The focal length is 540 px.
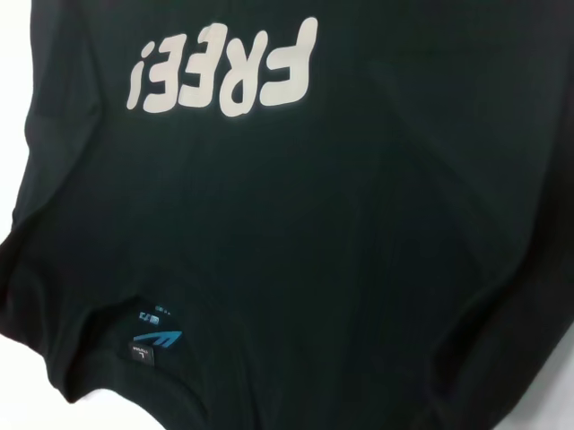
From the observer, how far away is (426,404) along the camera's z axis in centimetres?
21.5

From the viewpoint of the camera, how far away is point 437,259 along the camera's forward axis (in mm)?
224

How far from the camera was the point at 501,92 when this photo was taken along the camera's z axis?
0.718 ft

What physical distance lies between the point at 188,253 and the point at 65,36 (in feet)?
0.938

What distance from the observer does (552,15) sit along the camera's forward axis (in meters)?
0.212

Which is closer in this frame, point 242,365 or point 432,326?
point 432,326

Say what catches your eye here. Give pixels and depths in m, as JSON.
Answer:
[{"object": "label", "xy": [154, 340], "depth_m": 0.337}, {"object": "lettering", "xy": [228, 77], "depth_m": 0.336}]

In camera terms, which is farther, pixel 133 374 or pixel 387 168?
pixel 133 374

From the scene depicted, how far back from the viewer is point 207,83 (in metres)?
0.349

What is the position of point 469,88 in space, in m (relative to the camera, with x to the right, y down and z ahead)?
(0.074, -0.054, 0.228)

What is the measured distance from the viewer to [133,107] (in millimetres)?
403

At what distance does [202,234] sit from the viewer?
325mm

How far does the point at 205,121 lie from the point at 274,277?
0.120 meters

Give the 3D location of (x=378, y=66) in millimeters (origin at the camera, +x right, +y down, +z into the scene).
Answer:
(41, -72, 262)

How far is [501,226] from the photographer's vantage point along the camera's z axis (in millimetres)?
208

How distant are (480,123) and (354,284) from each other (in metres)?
0.088

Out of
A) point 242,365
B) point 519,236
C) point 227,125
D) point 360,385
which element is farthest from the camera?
point 227,125

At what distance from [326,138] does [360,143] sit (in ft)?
0.073
